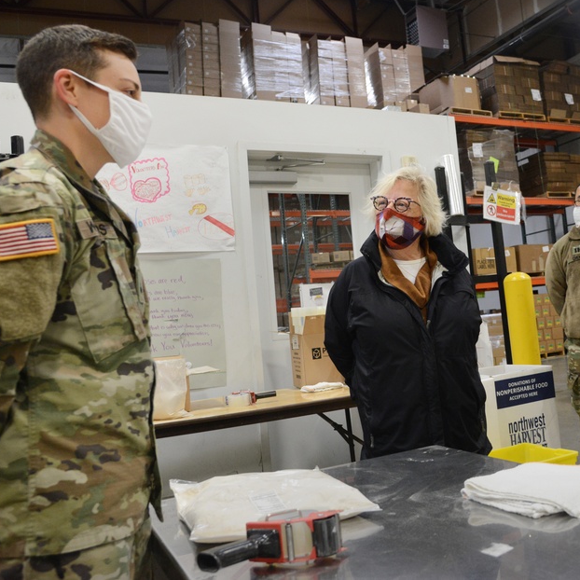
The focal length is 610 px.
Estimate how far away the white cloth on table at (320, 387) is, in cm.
349.7
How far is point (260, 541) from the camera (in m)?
0.997
